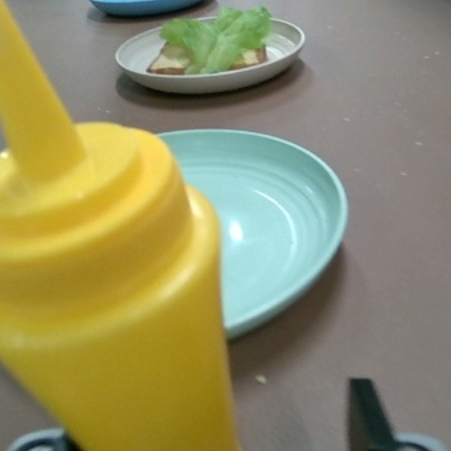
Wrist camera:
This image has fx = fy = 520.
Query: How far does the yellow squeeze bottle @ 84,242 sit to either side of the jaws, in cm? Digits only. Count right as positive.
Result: -1.4
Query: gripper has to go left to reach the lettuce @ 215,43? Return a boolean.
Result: true
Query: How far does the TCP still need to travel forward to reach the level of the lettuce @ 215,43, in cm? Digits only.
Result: 37.4
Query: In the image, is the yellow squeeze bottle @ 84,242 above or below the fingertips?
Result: above
